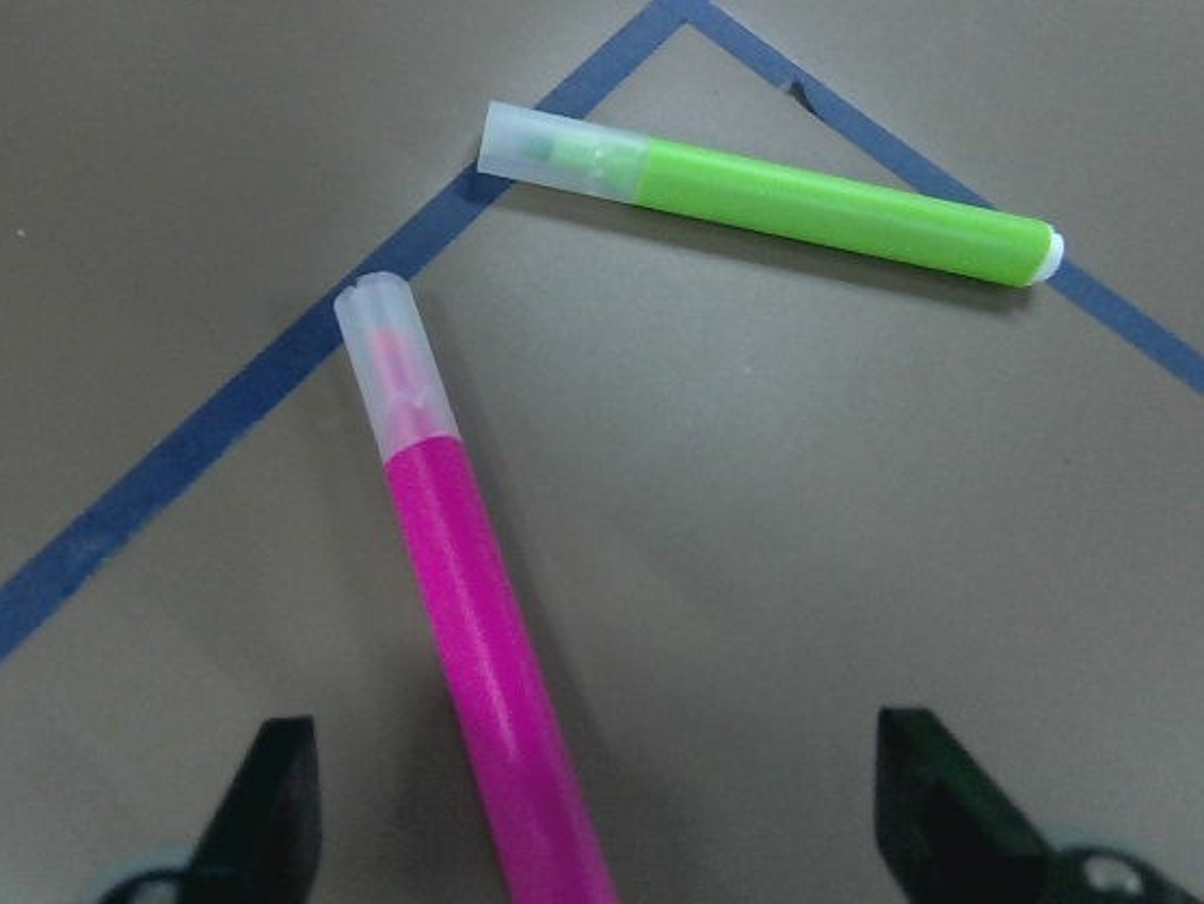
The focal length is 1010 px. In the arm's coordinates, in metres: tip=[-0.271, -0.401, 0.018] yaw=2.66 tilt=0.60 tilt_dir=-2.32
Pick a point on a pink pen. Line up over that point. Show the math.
Pink pen: at (480, 669)
Going straight down, the gripper lands at: (578, 754)
Gap right in the image ~ -0.016 m
Gap up in the image ~ 0.013 m
Image right, in the arm's axes = (cos(yaw), sin(yaw)) = (cos(2.66), sin(2.66)) = (-0.886, 0.463)
Image up, in the arm's axes = (-sin(yaw), cos(yaw)) = (-0.463, -0.886)
Move = gap right * image right + gap up * image up = -0.016 * (-0.886, 0.463) + 0.013 * (-0.463, -0.886) = (0.008, -0.019) m
Goal = tip + move = (-0.271, -0.401) + (0.008, -0.019) = (-0.263, -0.420) m
Length of the move = sqrt(0.008**2 + (-0.019)**2) = 0.021 m
Lined up to begin with (within 0.02 m)? 0.021 >= 0.02, so no
